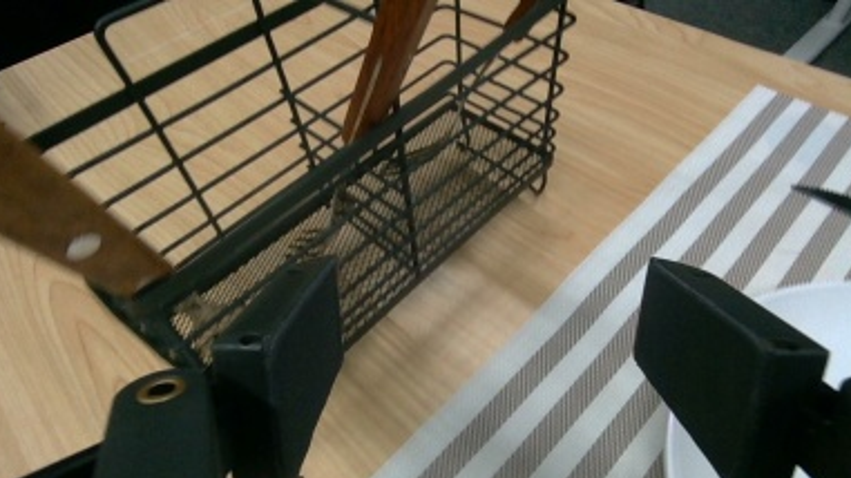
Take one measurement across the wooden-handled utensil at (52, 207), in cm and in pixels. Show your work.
Real span ≈ 1.4 cm
Endpoints: (23, 245), (71, 183)
Span in the image = sqrt((71 - 23)^2 + (245 - 183)^2) = 78 px
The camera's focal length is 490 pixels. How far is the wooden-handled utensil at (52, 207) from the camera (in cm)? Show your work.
Depth = focal length * real span / span in the image = 490 * 1.4 / 78 = 8.8 cm
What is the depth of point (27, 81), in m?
0.416
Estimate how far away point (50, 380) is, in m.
0.246
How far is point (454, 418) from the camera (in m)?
0.221
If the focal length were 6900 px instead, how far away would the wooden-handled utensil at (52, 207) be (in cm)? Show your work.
Depth = focal length * real span / span in the image = 6900 * 1.4 / 78 = 123.8 cm
